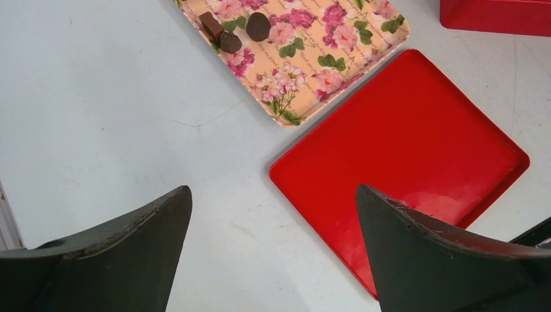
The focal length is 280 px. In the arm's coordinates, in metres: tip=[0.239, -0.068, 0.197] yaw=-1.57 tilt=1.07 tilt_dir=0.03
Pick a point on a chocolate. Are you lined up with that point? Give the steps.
Chocolate: pixel (258, 25)
Going straight down, the gripper lands at: (283, 200)
Offset right in the image ≈ -0.028 m
Offset up in the image ≈ 0.215 m
Image right, in the arm's axes = (cos(yaw), sin(yaw)) = (cos(-1.57), sin(-1.57)) = (0.001, -1.000)
Image up, in the arm's axes = (-sin(yaw), cos(yaw)) = (1.000, 0.001)
Move = offset right * image right + offset up * image up = -0.028 * (0.001, -1.000) + 0.215 * (1.000, 0.001) = (0.215, 0.028) m
Goal = tip + move = (0.239, -0.068) + (0.215, 0.028) = (0.454, -0.040) m
Length of the move = sqrt(0.215^2 + 0.028^2) = 0.217 m
Lined up (within 0.02 m)? 0.217 >= 0.02, so no
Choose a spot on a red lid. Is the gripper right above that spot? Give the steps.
Red lid: pixel (408, 141)
Going straight down, the gripper lands at: (283, 200)
Offset right in the image ≈ 0.154 m
Offset up in the image ≈ 0.070 m
Image right, in the arm's axes = (cos(yaw), sin(yaw)) = (cos(-1.57), sin(-1.57)) = (0.001, -1.000)
Image up, in the arm's axes = (-sin(yaw), cos(yaw)) = (1.000, 0.001)
Move = offset right * image right + offset up * image up = 0.154 * (0.001, -1.000) + 0.070 * (1.000, 0.001) = (0.070, -0.154) m
Goal = tip + move = (0.239, -0.068) + (0.070, -0.154) = (0.309, -0.222) m
Length of the move = sqrt(0.070^2 + (-0.154)^2) = 0.169 m
Lined up (within 0.02 m)? 0.169 >= 0.02, so no
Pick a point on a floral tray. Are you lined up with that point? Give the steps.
Floral tray: pixel (333, 37)
Going straight down, the gripper lands at: (283, 200)
Offset right in the image ≈ 0.068 m
Offset up in the image ≈ 0.211 m
Image right, in the arm's axes = (cos(yaw), sin(yaw)) = (cos(-1.57), sin(-1.57)) = (0.001, -1.000)
Image up, in the arm's axes = (-sin(yaw), cos(yaw)) = (1.000, 0.001)
Move = offset right * image right + offset up * image up = 0.068 * (0.001, -1.000) + 0.211 * (1.000, 0.001) = (0.211, -0.068) m
Goal = tip + move = (0.239, -0.068) + (0.211, -0.068) = (0.450, -0.136) m
Length of the move = sqrt(0.211^2 + (-0.068)^2) = 0.222 m
Lined up (within 0.02 m)? 0.222 >= 0.02, so no
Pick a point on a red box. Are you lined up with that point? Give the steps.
Red box: pixel (509, 16)
Going straight down, the gripper lands at: (283, 200)
Offset right in the image ≈ 0.273 m
Offset up in the image ≈ 0.214 m
Image right, in the arm's axes = (cos(yaw), sin(yaw)) = (cos(-1.57), sin(-1.57)) = (0.001, -1.000)
Image up, in the arm's axes = (-sin(yaw), cos(yaw)) = (1.000, 0.001)
Move = offset right * image right + offset up * image up = 0.273 * (0.001, -1.000) + 0.214 * (1.000, 0.001) = (0.214, -0.273) m
Goal = tip + move = (0.239, -0.068) + (0.214, -0.273) = (0.453, -0.341) m
Length of the move = sqrt(0.214^2 + (-0.273)^2) = 0.347 m
Lined up (within 0.02 m)? 0.347 >= 0.02, so no
